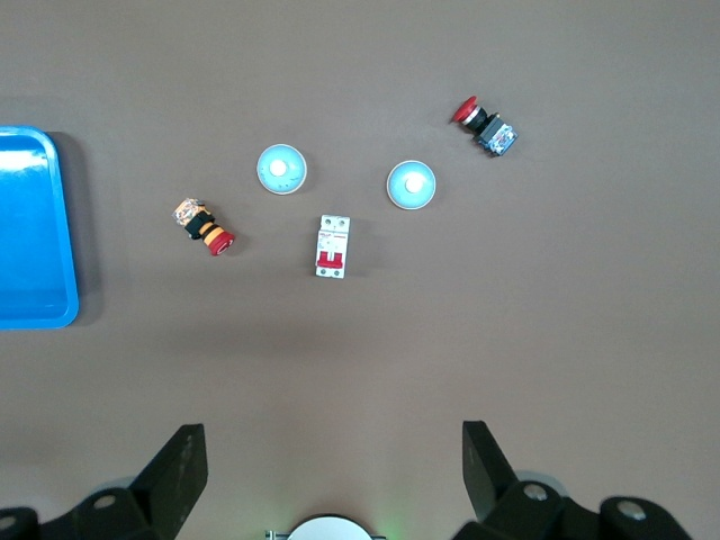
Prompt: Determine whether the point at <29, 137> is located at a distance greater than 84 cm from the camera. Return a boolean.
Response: False

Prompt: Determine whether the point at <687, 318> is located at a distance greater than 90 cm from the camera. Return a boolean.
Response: False

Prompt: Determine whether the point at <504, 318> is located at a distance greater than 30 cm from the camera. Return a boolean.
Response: True

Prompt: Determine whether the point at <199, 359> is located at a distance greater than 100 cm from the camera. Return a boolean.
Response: False

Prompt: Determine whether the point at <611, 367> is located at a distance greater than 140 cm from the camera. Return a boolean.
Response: False

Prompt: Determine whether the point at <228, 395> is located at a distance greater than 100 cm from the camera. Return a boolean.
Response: False

